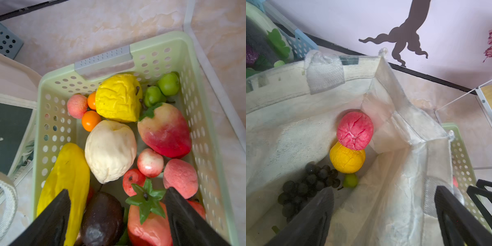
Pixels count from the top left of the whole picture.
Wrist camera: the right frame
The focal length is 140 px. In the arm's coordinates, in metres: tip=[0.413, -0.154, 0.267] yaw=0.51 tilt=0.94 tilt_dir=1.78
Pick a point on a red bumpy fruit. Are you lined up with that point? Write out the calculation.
Red bumpy fruit: at (354, 129)
Going straight down, the gripper lands at: (340, 186)
Gap right in the picture ≈ 0.000 m
Gap up in the picture ≈ 0.085 m
Picture right, in the arm's axes = (cos(yaw), sin(yaw)) = (cos(0.51), sin(0.51)) = (0.873, 0.488)
Picture up, in the arm's axes = (-sin(yaw), cos(yaw)) = (-0.488, 0.873)
Move = gap right × picture right + gap up × picture up = 0.000 × (0.873, 0.488) + 0.085 × (-0.488, 0.873) = (-0.041, 0.074) m
Goal = tip + move = (0.413, -0.154) + (-0.041, 0.074) = (0.372, -0.080) m
Distance to move = √((-0.041)² + 0.074²) = 0.085 m
Lined up (within 0.02 m)? 0.085 ≥ 0.02, so no
